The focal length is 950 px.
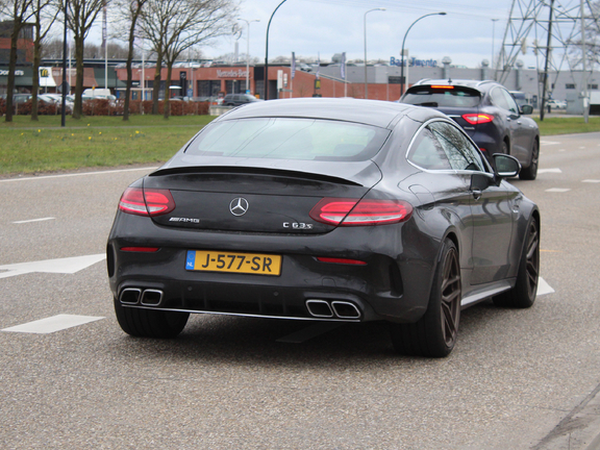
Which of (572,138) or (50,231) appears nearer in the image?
(50,231)

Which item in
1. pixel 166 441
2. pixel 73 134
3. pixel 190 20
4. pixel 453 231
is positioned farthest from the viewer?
pixel 190 20

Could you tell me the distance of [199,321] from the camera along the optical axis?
6086 mm

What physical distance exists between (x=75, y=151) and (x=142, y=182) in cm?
1918

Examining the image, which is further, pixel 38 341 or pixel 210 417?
pixel 38 341

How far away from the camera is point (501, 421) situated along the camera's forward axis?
4.06 metres

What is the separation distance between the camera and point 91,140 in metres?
29.6

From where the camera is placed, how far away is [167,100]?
59977 mm

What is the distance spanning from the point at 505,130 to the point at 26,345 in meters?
12.1

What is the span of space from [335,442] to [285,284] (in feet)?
3.73

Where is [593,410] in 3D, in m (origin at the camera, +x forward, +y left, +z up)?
(4.16, -1.28, -0.81)

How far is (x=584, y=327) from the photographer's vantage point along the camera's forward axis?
243 inches

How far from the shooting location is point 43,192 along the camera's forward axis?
1448cm

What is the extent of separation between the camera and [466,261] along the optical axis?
18.4 feet

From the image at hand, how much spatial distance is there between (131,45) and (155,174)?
4989 cm

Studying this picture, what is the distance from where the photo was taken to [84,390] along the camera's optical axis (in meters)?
4.39

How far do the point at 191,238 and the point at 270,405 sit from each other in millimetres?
1048

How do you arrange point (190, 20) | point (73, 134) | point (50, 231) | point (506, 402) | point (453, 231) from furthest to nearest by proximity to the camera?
point (190, 20)
point (73, 134)
point (50, 231)
point (453, 231)
point (506, 402)

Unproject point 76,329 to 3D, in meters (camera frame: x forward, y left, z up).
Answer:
(5.71, 1.35, -0.63)

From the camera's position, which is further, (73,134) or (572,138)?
(572,138)

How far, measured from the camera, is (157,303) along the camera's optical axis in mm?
4921

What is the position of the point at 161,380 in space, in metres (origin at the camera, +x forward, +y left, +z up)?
(4.57, 0.67, -0.75)

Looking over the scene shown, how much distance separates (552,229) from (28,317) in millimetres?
7261
